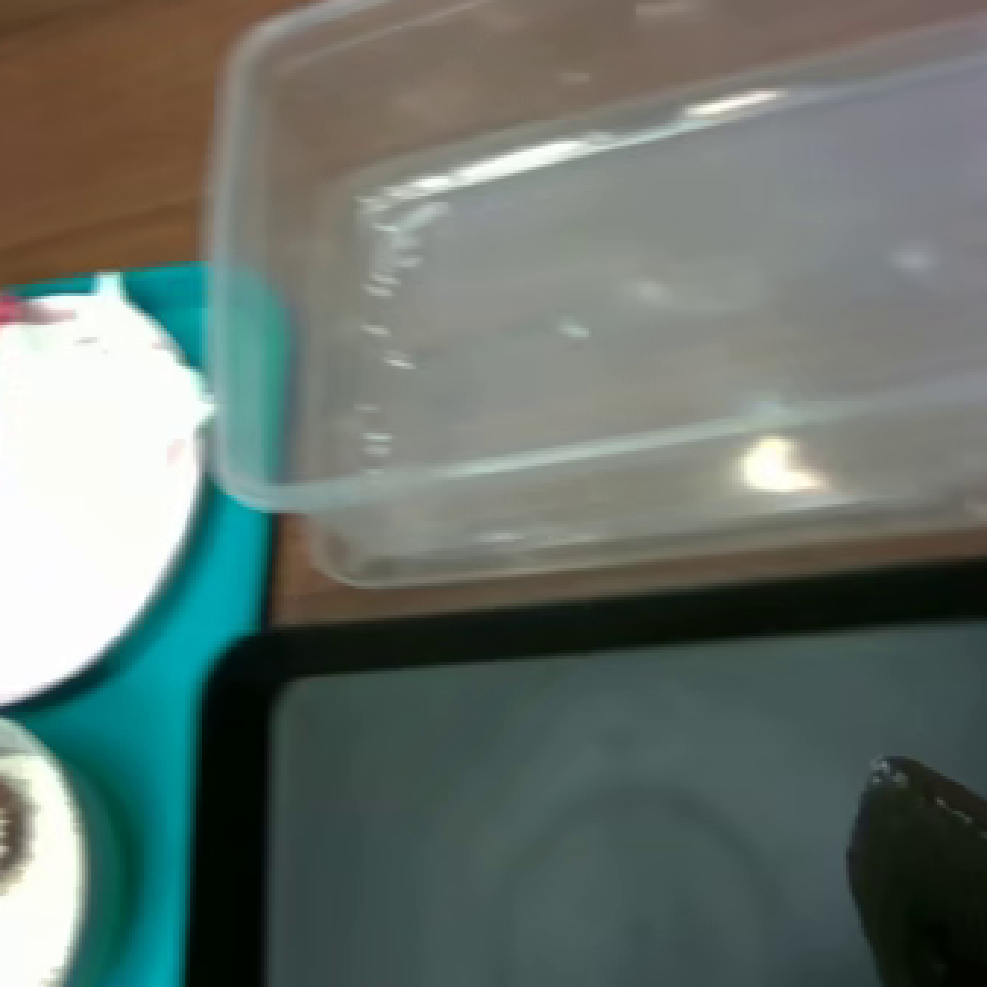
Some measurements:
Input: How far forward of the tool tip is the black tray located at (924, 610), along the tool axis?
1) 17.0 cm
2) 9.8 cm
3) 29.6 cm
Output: 1) 17.0 cm
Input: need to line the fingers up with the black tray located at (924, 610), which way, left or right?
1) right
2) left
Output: 1) right
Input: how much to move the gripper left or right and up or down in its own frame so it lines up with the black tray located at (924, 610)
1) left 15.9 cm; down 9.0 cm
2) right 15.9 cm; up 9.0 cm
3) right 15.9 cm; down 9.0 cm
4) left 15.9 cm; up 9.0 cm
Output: 3) right 15.9 cm; down 9.0 cm
